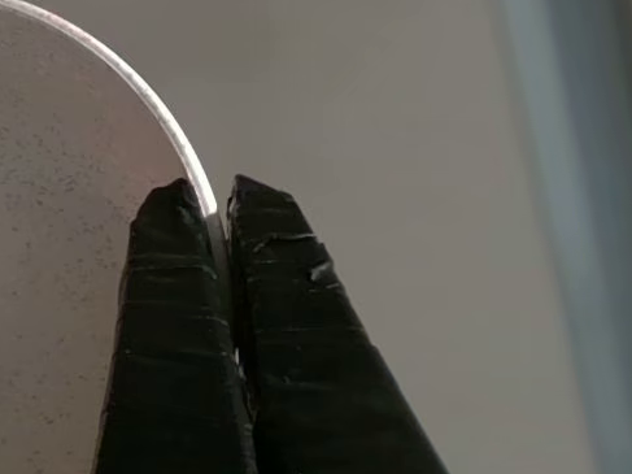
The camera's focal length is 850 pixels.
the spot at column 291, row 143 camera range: 289 millimeters
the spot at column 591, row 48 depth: 248 millimeters
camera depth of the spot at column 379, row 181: 292 millimeters
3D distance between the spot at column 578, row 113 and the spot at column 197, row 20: 119 millimeters
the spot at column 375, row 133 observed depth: 284 millimeters
